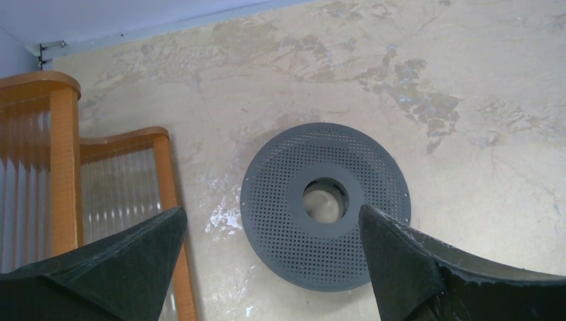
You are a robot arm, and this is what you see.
Input: how far in front of the tool tip is the black perforated spool disc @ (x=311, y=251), along the approach
A rough figure will do.
Output: Approx. 6 cm
Input: does the gripper need to shift left to line up with the black perforated spool disc
Write 1 for yes and 0 for no.
Output: 0
